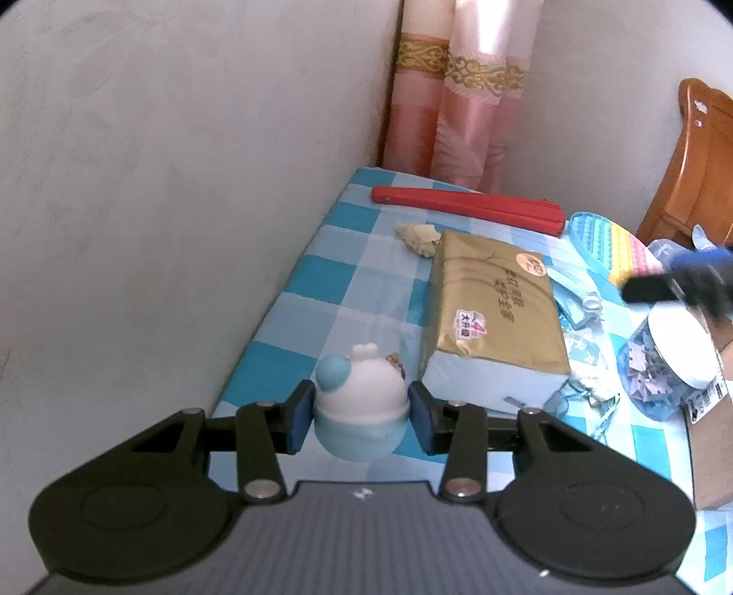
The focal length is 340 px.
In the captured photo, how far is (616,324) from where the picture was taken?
310 millimetres

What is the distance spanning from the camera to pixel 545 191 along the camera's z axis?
1040 mm

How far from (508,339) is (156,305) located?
7.62 inches

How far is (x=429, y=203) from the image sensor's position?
1.349 ft

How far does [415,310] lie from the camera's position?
290 millimetres

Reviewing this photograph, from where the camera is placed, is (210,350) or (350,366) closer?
(350,366)

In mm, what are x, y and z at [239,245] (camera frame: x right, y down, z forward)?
(-76, -38, 200)

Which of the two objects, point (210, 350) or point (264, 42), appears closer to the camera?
point (264, 42)

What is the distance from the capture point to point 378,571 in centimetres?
4.1

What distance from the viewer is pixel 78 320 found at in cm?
8.7

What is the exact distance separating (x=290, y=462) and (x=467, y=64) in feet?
1.76

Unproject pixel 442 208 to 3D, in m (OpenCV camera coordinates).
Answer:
(0.101, -0.125, 0.414)

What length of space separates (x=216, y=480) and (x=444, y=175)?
0.54 metres

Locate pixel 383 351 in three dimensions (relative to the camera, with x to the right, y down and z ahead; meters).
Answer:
(0.015, 0.033, 0.257)

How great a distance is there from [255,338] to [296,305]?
4.5 cm

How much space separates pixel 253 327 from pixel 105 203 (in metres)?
0.17

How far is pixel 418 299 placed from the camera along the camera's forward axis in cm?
30.1

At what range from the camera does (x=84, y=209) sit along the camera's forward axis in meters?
0.08

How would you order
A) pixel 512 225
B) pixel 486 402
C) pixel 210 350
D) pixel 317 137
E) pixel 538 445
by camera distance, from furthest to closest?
pixel 512 225, pixel 317 137, pixel 486 402, pixel 210 350, pixel 538 445

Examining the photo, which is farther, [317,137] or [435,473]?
[317,137]

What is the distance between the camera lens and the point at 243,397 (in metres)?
0.22

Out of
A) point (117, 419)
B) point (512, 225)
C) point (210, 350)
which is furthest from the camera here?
point (512, 225)

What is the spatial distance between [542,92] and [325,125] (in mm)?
945
